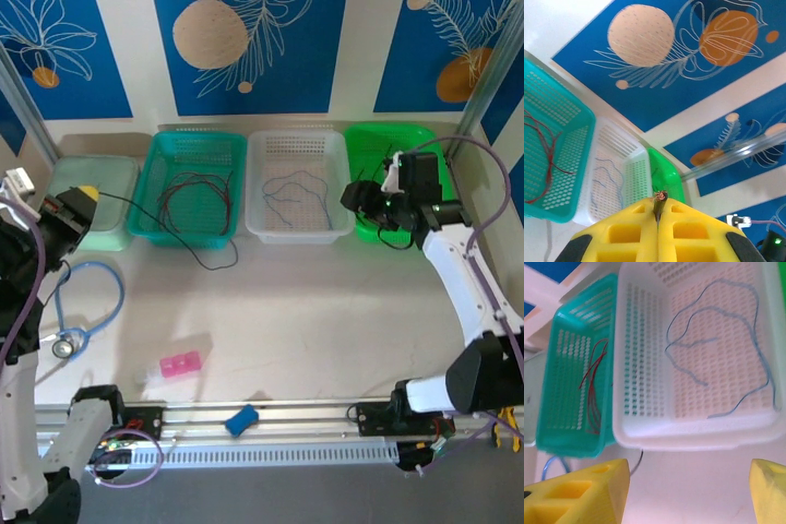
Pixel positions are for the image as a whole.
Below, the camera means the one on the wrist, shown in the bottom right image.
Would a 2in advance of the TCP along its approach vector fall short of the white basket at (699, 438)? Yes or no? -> yes
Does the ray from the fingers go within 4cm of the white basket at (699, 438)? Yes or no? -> no
